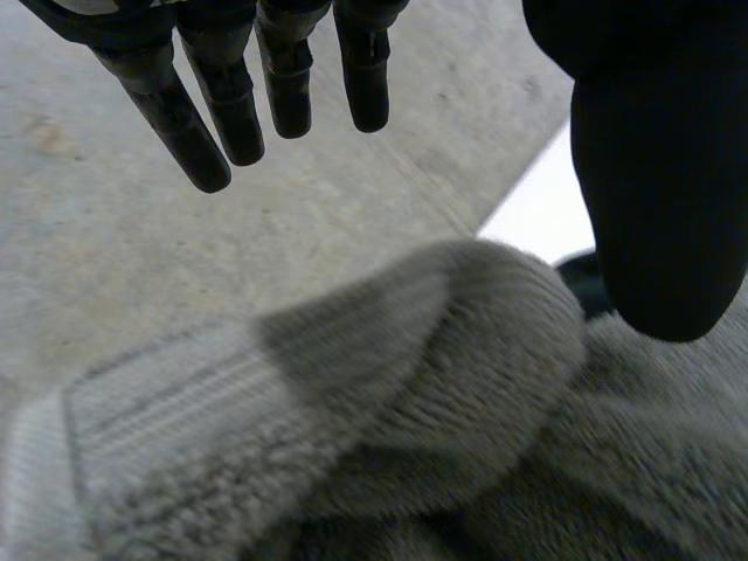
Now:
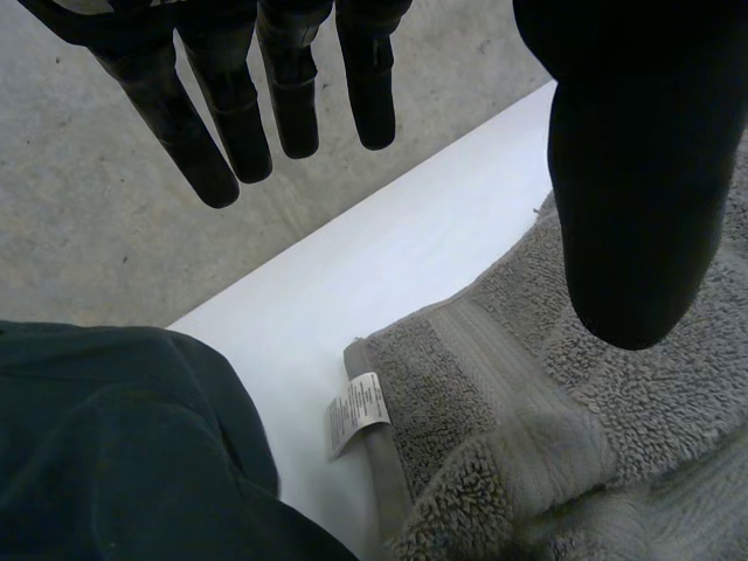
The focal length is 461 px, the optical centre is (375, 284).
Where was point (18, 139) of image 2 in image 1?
[188, 216]
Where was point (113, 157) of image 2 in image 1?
[274, 206]
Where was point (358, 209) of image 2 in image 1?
[525, 186]
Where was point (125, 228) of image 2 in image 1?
[303, 277]
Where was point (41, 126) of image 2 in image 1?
[204, 196]
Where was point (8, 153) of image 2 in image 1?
[183, 232]
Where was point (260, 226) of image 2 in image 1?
[428, 235]
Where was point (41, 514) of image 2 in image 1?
out of view
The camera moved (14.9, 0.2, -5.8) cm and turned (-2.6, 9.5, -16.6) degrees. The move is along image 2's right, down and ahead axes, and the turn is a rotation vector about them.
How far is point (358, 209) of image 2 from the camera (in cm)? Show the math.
Match in image 1: (525, 186)
Lens distortion: small
Corrected for the turn = (525, 186) rotated by (2.6, -9.5, 16.6) degrees = (470, 204)
Shift in x = 470 − 358 = 112 px
Pixels from centre = 470 − 375 = 95 px
Depth = (focal length × move right − pixels from centre × move ahead) / shift = (461 × 14.9 − 95 × (-5.8)) / 112 = (6868.9 − (-551)) / 112 = 7419.9 / 112 = 66.2 cm
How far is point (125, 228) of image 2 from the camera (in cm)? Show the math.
Match in image 1: (303, 277)
Lens distortion: small
Corrected for the turn = (303, 277) rotated by (2.6, -9.5, 16.6) degrees = (231, 223)
Shift in x = 231 − 125 = 106 px
Pixels from centre = 231 − 375 = -144 px
Depth = (focal length × move right − pixels from centre × move ahead) / shift = (461 × 14.9 − (-144) × (-5.8)) / 106 = (6868.9 − 835.2) / 106 = 6033.7 / 106 = 56.9 cm
